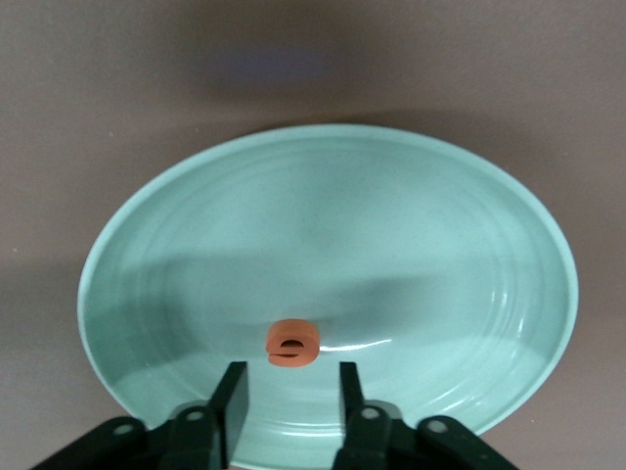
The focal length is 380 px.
How far from the camera would you say the point at (478, 116) is? In cm, please. Format: JSON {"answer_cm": 13.0}
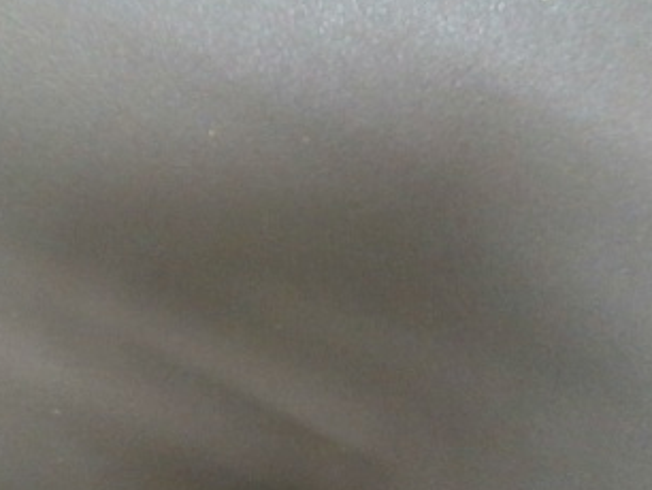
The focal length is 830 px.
How far from the camera would you say the point at (203, 482) is? In cm, please. Format: JSON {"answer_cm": 14.4}
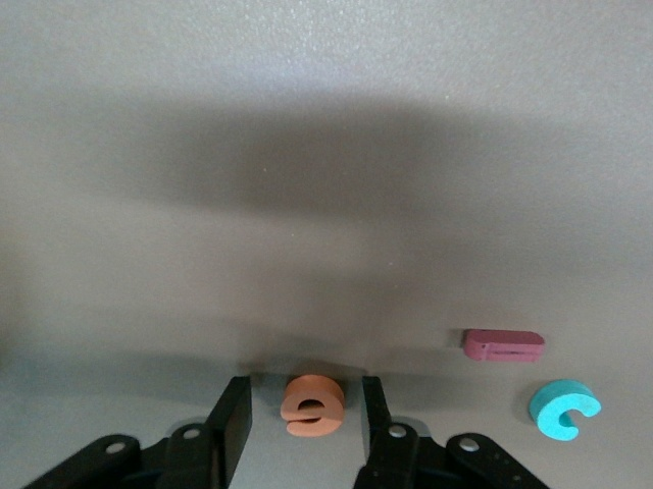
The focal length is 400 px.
How far from the camera would you say the point at (473, 37) is? In cm, please. Format: JSON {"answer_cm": 11.0}
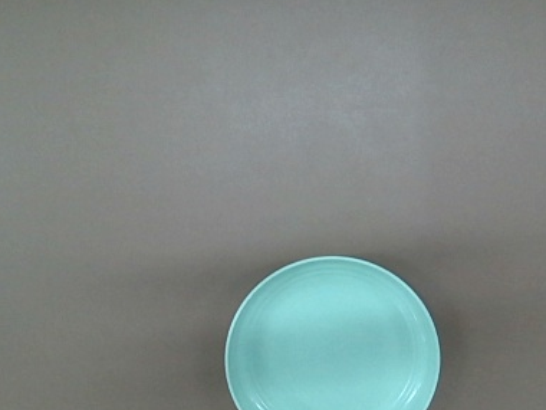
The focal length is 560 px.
How far from the camera would you say the point at (496, 127) is? In cm, please. Format: JSON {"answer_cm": 49.7}
